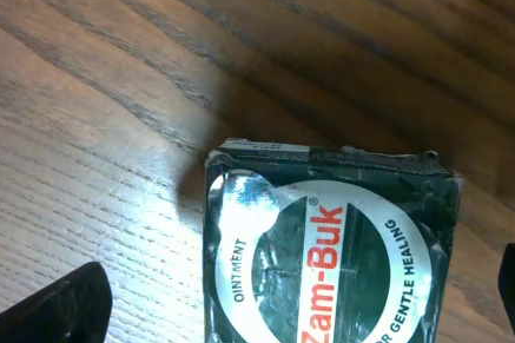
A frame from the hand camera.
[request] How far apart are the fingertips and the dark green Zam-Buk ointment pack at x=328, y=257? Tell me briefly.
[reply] It measures 1.2cm.
